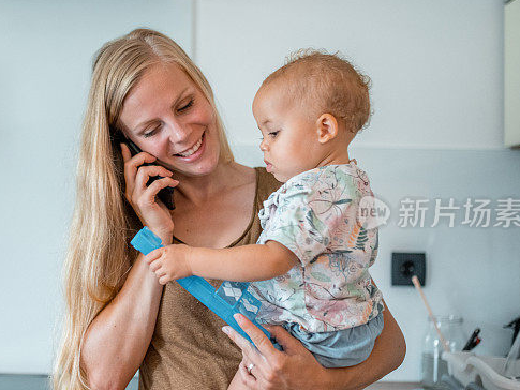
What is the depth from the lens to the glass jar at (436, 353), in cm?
180.3
